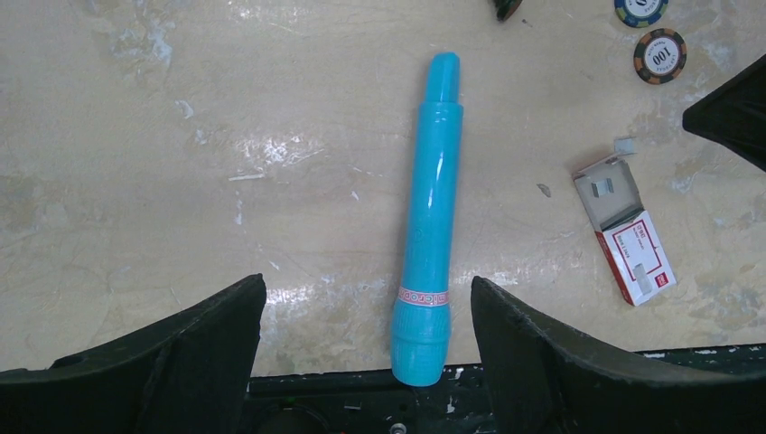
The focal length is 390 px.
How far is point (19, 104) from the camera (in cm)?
27.4
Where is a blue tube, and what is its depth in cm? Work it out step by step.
Position in the image: (421, 307)
Edge pixels: (417, 386), (436, 55)
Size in pixels = sqrt((436 - 417)^2 + (386 - 55)^2) = 332 px
Physical size: about 23.2 cm
Depth = focal length * physical size / size in pixels = 390 * 23.2 / 332 = 27.3 cm
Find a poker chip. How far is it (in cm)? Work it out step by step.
Position in the image: (660, 49)
Edge pixels: (635, 68), (685, 43)
Size in pixels = sqrt((685 - 635)^2 + (68 - 43)^2) = 56 px
Physical size: about 4.2 cm
Depth = focal length * physical size / size in pixels = 390 * 4.2 / 56 = 29.2 cm
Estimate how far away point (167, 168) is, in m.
0.285
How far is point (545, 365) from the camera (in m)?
0.081
